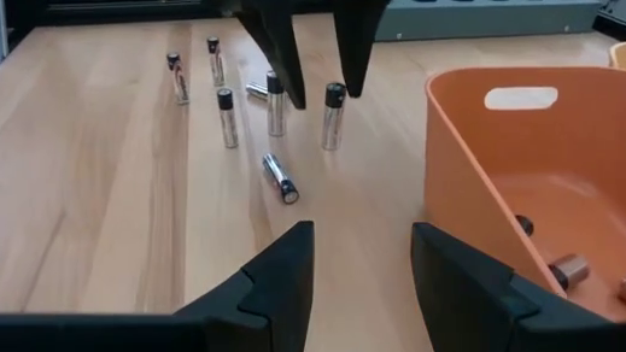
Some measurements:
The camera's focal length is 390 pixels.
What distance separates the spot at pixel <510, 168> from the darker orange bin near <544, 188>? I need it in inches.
Close to 1.0in.
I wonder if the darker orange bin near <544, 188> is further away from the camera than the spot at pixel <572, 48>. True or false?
false
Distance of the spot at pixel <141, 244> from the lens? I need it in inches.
8.6in, roughly.
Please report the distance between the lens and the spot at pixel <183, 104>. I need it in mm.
Roughly 338mm from the viewpoint.
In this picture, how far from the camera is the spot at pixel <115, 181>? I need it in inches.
10.2in.
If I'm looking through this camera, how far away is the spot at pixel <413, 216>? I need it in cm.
It's 23.6cm away.
